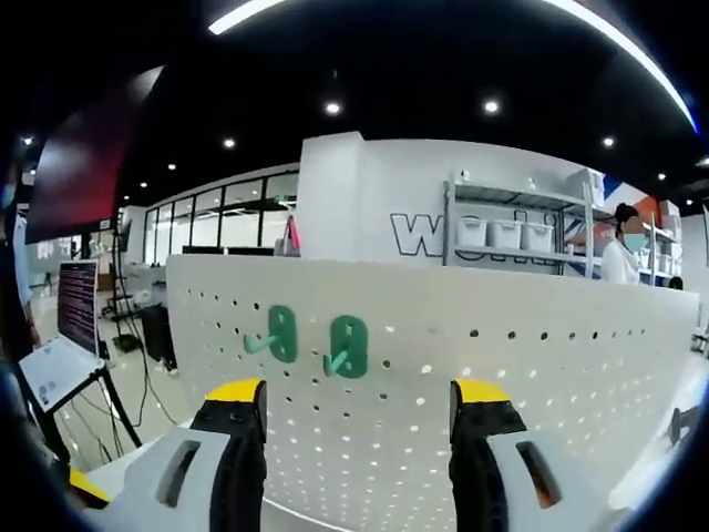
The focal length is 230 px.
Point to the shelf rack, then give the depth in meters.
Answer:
(515,238), 1.671 meters

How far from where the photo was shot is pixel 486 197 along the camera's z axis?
2.022 meters

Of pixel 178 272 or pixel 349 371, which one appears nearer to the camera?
pixel 349 371

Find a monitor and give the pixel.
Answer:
(80, 310)

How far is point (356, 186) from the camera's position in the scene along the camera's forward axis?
238.7 cm

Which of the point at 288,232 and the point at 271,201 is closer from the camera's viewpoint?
the point at 288,232

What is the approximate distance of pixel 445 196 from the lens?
2.318 meters

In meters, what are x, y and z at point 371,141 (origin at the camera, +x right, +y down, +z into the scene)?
(0.165, -1.629, 2.541)

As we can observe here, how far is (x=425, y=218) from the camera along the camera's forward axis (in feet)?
7.948

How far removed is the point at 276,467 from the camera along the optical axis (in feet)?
0.620

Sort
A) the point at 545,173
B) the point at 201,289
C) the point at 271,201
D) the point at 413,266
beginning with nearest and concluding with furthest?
the point at 413,266 < the point at 201,289 < the point at 545,173 < the point at 271,201

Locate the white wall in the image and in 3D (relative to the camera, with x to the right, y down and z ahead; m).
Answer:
(366, 188), at (0.091, -0.987, 2.590)

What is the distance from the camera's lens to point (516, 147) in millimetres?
2036

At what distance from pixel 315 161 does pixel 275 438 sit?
2764 millimetres

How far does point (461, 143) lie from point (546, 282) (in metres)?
2.861

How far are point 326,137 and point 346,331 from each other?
284.8 cm

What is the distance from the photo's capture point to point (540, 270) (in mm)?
2069

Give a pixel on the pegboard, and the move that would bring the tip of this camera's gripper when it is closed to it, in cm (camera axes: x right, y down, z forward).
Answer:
(532, 377), offset (10.5, 1.4, -1.4)

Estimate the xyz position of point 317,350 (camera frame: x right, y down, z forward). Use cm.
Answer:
(-2.9, 5.4, 15.6)

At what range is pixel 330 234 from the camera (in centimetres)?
246.8

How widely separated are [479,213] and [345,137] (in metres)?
1.732
